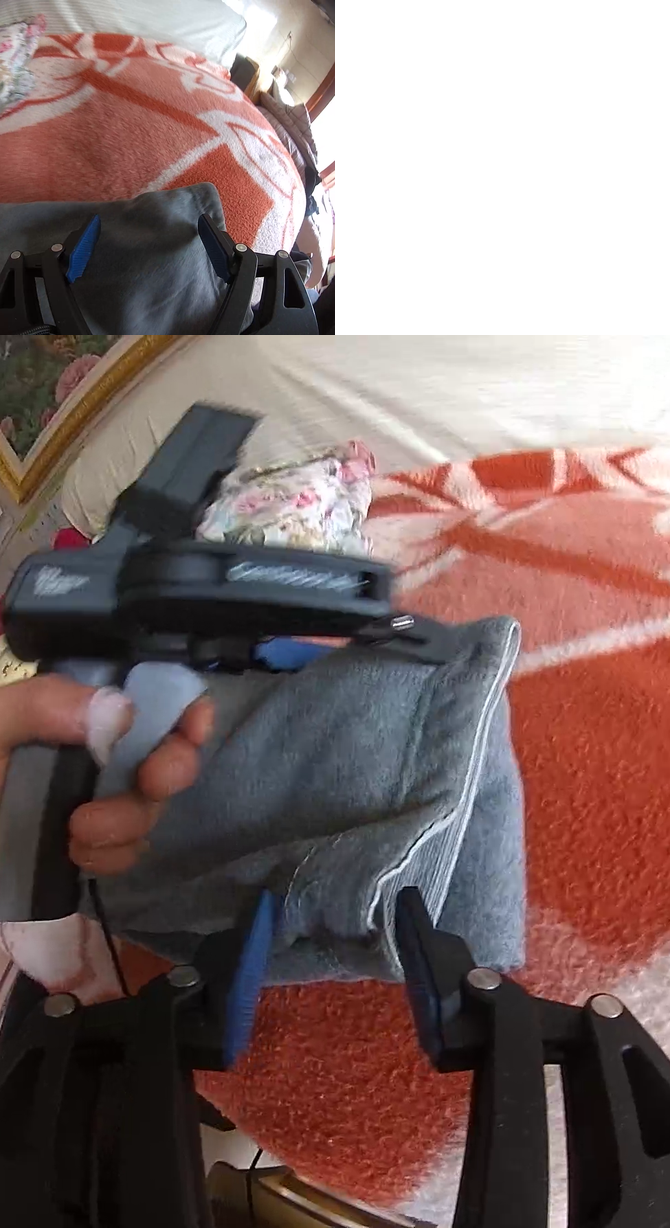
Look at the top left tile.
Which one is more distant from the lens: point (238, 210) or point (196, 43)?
point (196, 43)
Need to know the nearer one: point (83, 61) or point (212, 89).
point (83, 61)
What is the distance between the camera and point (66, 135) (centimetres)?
about 18.8 cm
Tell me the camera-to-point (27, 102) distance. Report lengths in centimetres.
about 17.5 cm
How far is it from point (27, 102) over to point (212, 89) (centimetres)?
about 46.9 cm
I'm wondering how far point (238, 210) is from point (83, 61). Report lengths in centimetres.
about 44.9 cm
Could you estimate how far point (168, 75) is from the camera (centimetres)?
about 35.3 cm
